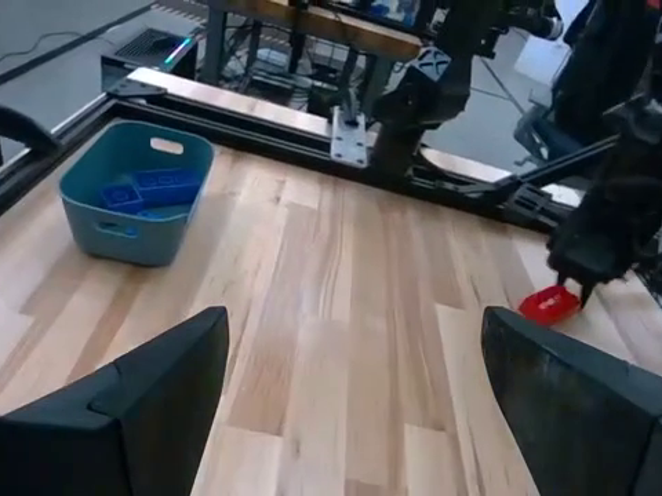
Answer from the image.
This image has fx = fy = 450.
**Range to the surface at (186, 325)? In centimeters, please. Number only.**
9.0

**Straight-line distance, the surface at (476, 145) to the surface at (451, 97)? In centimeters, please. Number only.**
261.6

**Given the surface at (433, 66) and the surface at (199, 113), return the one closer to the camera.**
surface at (433, 66)

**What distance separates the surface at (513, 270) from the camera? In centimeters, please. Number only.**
54.0

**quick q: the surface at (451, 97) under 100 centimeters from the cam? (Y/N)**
Y

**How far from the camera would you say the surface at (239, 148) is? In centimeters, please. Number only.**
58.2

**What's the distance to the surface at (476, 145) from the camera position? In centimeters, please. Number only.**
296.9

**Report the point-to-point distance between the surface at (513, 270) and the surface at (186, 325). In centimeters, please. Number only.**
51.3

